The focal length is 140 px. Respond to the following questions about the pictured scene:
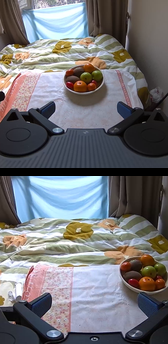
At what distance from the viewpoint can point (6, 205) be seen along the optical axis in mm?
1359

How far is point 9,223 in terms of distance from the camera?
4.971 ft

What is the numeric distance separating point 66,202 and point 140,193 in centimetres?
86.9

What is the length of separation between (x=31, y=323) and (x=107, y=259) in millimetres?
819

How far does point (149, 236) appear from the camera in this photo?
1116mm

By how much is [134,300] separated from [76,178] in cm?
149.2

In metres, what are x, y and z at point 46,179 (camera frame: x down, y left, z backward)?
(-0.945, 0.458, -1.396)

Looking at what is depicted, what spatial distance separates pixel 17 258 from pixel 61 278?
624 mm

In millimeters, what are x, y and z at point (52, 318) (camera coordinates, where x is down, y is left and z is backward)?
(171, 95, -375)

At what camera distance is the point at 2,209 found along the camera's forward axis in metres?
1.38

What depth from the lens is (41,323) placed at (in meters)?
0.07

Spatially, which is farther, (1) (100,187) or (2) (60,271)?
(1) (100,187)

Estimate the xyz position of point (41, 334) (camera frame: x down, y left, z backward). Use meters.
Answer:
(0.038, 0.023, -0.062)

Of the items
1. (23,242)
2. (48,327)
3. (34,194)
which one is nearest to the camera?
(48,327)

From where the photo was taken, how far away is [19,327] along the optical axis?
6.2 cm

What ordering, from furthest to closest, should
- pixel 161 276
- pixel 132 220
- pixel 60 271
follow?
pixel 132 220
pixel 60 271
pixel 161 276

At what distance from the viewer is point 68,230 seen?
3.919 ft

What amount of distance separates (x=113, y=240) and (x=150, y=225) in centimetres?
46.5

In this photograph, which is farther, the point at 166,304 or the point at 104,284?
the point at 104,284

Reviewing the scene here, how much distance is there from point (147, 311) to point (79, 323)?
0.29 meters

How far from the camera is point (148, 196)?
4.346ft

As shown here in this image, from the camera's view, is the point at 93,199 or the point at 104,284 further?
the point at 93,199

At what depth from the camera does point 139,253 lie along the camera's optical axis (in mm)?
895
